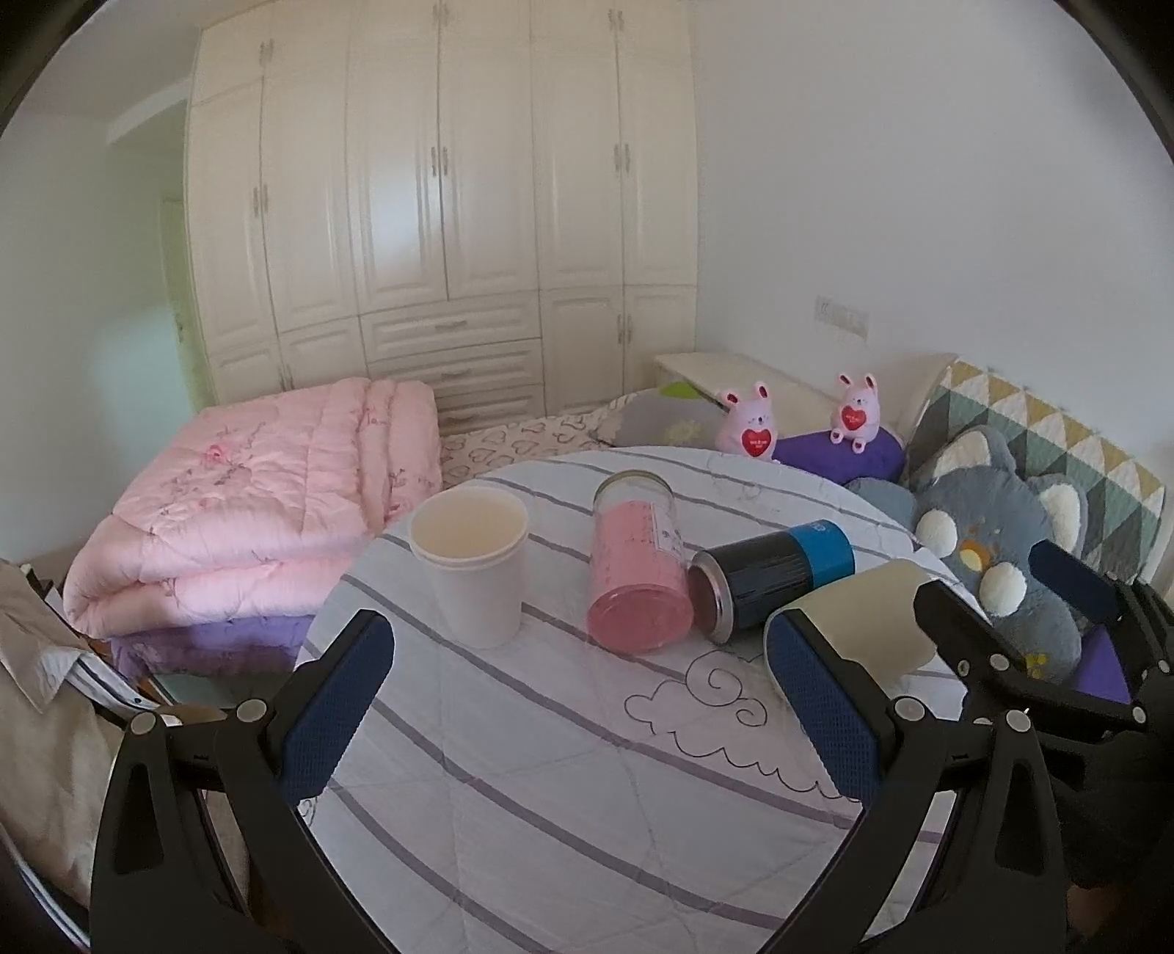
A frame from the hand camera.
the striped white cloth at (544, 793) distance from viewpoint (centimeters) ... 20
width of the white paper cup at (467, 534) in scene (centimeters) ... 6
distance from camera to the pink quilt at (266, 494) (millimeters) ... 763
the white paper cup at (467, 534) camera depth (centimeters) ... 26
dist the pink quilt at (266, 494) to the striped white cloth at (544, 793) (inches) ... 33
